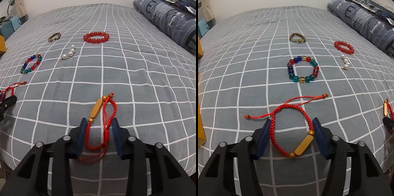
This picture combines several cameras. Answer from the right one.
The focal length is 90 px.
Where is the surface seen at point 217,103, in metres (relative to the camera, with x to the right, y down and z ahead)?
(-0.137, 0.010, 0.119)

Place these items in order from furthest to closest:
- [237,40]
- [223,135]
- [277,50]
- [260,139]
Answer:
1. [237,40]
2. [277,50]
3. [223,135]
4. [260,139]

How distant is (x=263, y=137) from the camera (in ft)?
0.26

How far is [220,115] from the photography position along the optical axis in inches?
4.32

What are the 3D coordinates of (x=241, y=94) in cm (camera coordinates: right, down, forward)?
(-8.8, -0.5, 13.2)

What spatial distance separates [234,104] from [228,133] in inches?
1.83

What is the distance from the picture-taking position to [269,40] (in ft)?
0.78

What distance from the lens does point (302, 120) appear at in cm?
11.7

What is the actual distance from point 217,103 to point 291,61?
0.16 meters

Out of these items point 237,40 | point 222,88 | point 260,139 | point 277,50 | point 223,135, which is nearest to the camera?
point 260,139

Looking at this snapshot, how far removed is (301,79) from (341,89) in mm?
73

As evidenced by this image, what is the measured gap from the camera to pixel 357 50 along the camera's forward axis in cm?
25.3

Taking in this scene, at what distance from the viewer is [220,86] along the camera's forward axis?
13.6cm

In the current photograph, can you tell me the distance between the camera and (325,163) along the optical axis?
8.6cm

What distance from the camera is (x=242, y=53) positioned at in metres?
0.19

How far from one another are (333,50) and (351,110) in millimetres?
179

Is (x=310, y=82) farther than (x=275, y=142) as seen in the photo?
Yes

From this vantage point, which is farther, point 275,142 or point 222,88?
point 222,88

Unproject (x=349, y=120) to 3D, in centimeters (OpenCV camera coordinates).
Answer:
(7.9, 3.2, 11.8)

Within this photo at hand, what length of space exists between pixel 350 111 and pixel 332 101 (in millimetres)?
35

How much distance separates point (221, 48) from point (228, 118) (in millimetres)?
306

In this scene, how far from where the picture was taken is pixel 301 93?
139 mm

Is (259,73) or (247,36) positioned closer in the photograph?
(259,73)
